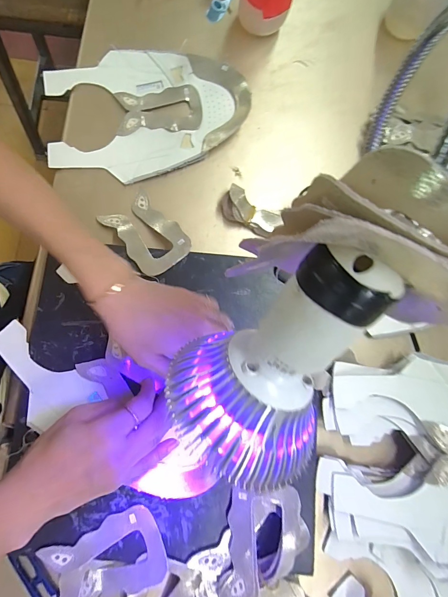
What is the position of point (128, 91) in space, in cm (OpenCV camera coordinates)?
(-12.5, -27.0, 37.4)

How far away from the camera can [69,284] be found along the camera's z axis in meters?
0.327

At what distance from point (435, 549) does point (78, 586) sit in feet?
1.122

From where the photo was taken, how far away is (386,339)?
0.419 m

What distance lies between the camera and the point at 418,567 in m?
0.386

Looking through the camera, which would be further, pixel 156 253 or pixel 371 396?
pixel 371 396

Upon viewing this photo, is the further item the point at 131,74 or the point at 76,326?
the point at 131,74

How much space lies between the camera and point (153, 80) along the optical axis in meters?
0.380

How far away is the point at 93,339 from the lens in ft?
1.080

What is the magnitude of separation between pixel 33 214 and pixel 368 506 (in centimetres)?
43.6

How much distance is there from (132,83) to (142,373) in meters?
0.358

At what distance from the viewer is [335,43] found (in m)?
0.433

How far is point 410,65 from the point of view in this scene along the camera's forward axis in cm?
18.5

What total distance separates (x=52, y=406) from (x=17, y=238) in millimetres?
1032

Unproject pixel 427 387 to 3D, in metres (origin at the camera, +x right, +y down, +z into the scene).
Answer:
(0.204, 0.087, 0.379)

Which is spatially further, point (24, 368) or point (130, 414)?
point (24, 368)

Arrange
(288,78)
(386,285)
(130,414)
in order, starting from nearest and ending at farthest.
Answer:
(386,285)
(130,414)
(288,78)

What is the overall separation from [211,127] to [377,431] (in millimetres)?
402

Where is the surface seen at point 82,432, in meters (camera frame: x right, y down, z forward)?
(-0.117, 0.106, 0.257)

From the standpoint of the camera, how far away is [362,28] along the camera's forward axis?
43.6 cm

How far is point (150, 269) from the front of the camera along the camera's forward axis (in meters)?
0.339

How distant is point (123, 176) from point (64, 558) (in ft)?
1.304

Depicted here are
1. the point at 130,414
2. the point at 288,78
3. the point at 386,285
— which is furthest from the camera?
the point at 288,78
